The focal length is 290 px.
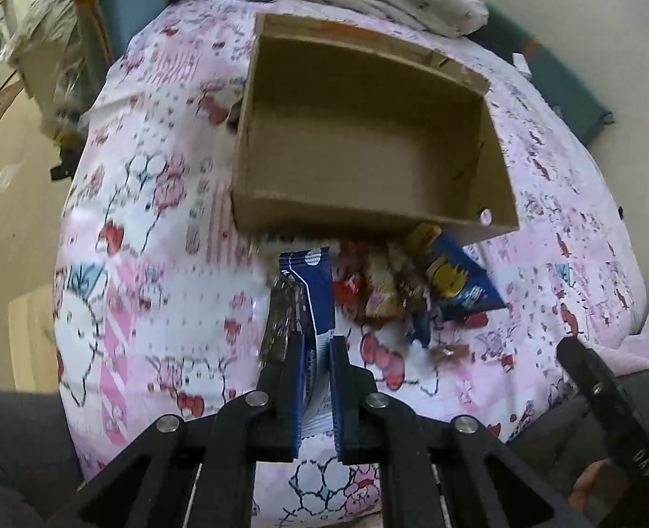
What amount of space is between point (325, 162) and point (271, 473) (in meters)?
0.317

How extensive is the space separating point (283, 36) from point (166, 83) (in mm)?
253

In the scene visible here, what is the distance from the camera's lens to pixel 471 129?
1.029 ft

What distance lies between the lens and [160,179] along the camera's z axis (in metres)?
0.276

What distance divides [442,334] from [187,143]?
1.201 ft

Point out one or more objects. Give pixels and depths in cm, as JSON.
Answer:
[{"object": "bedsheet", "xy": [149, 260], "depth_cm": 23.5}]

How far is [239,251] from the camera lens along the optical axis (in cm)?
26.7

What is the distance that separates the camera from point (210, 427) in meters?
0.067

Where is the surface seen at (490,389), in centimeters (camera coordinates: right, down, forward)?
(18.5, 13.7, 26.2)

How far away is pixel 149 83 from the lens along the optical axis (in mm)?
335

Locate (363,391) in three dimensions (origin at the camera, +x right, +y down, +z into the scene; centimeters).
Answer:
(1.2, 4.0, 8.4)

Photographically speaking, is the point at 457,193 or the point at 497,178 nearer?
the point at 497,178

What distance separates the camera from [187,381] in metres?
0.206

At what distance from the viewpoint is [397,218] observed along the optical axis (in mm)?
224

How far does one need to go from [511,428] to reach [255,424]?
330 millimetres

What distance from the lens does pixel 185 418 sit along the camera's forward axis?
191 mm

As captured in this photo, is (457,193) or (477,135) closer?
(477,135)

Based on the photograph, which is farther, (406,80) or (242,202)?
(406,80)
